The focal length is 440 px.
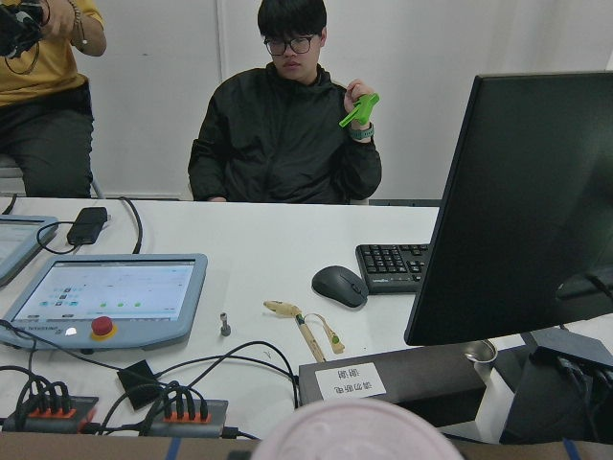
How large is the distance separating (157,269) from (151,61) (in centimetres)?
159.6

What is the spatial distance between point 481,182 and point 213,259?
60.9 centimetres

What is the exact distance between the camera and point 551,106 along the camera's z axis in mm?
368

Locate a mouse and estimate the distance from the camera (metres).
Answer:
(338,285), 0.784 metres

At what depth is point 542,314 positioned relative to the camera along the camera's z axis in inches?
21.13

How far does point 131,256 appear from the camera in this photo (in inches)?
32.76

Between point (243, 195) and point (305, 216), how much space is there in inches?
12.92

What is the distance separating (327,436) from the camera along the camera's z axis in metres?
0.273

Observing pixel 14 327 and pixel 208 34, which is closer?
pixel 14 327

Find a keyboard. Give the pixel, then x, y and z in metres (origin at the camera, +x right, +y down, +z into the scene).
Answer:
[397, 264], at (0.174, 0.069, 0.855)

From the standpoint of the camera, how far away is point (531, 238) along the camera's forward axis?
45.1cm

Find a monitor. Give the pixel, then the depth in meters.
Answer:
(536,191), 0.416 meters

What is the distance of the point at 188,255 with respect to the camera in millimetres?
835

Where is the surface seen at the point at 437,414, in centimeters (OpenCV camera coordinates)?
(16.4, 23.6, 56.2)

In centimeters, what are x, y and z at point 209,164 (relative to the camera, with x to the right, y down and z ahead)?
(-31.1, -20.3, 140.3)

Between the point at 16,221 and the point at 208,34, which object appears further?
the point at 208,34

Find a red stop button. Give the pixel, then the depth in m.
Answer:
(100, 327), 0.653 m

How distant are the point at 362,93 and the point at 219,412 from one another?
2.839ft

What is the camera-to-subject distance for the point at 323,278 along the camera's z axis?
79.9 cm

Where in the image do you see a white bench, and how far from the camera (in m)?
[249, 254], 0.903 m

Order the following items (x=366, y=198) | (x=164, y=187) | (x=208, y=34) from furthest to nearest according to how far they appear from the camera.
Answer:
(x=164, y=187), (x=208, y=34), (x=366, y=198)

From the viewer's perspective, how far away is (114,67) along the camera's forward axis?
2.084m
